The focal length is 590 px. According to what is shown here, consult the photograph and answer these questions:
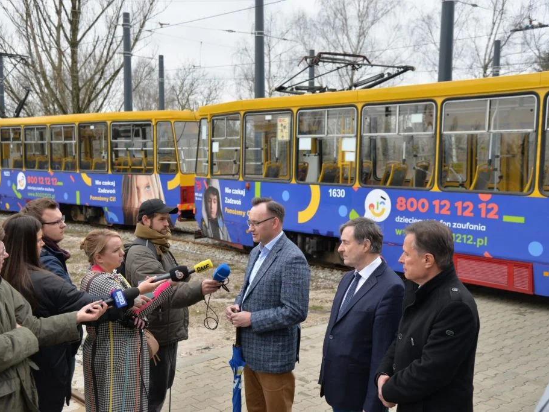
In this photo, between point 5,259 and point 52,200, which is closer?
point 5,259

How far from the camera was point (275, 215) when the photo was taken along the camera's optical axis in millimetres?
3555

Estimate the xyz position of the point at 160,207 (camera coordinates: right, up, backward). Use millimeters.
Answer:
(-746, -12, -3832)

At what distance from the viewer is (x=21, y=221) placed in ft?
10.2

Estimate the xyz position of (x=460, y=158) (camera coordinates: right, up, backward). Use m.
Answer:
(2.56, 0.65, -8.13)

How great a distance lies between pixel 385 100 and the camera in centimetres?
883

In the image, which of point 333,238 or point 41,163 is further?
point 41,163

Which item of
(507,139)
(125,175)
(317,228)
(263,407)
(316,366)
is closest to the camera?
(263,407)

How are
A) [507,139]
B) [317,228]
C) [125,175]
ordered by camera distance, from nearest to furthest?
[507,139]
[317,228]
[125,175]

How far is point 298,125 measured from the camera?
10080mm

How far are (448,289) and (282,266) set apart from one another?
3.40 feet

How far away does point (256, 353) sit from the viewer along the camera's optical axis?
3.45 m

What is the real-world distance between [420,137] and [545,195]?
1911 mm

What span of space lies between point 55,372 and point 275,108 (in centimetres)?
786

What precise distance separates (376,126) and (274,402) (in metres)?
6.20

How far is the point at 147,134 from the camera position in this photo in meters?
14.4

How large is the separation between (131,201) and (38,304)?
38.5ft

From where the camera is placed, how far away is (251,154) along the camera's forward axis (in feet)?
36.1

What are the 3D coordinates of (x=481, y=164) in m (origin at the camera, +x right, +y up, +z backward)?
(2.76, 0.55, -7.87)

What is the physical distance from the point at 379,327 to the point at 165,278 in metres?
1.23

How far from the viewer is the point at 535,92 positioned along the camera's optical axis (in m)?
7.29

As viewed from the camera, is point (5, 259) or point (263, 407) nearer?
point (5, 259)

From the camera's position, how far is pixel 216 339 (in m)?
6.41
